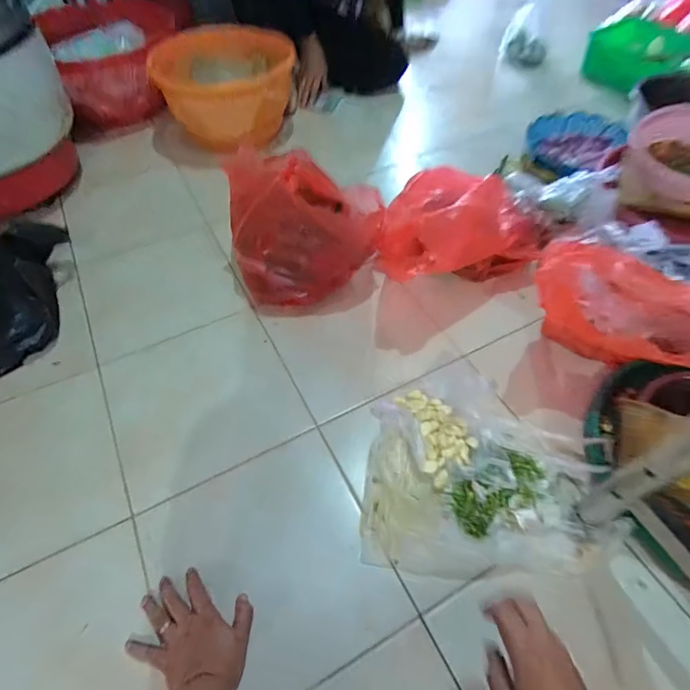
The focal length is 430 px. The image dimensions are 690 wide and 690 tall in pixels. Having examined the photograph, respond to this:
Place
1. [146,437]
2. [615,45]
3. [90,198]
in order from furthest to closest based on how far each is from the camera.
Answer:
1. [615,45]
2. [90,198]
3. [146,437]

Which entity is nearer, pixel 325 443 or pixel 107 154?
pixel 325 443

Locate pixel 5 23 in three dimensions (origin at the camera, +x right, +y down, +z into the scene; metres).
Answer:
(-0.659, -0.625, 0.831)

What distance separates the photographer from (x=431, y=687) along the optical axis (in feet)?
1.633

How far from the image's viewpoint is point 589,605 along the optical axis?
54.5 cm

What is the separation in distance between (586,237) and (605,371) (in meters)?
0.254

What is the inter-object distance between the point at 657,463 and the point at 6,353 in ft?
3.190

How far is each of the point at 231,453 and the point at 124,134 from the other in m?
0.955

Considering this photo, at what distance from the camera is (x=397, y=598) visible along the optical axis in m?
0.623

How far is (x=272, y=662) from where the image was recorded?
1.870ft

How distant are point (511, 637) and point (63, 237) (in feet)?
3.520

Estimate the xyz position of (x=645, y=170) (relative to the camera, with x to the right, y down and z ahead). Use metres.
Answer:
(0.593, -0.344, 0.845)

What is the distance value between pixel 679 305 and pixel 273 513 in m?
0.646

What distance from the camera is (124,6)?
1467 mm

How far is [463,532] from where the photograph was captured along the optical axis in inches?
23.42

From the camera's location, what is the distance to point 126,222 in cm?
106.2

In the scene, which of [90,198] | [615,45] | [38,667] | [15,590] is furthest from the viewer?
[615,45]

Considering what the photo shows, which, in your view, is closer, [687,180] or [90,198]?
[687,180]

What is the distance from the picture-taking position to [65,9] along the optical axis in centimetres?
133.2

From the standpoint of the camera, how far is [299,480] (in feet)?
2.203

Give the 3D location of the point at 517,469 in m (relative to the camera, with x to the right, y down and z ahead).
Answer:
(0.260, 0.188, 0.646)

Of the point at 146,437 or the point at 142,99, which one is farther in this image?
the point at 142,99

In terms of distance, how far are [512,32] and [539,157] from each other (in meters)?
0.764
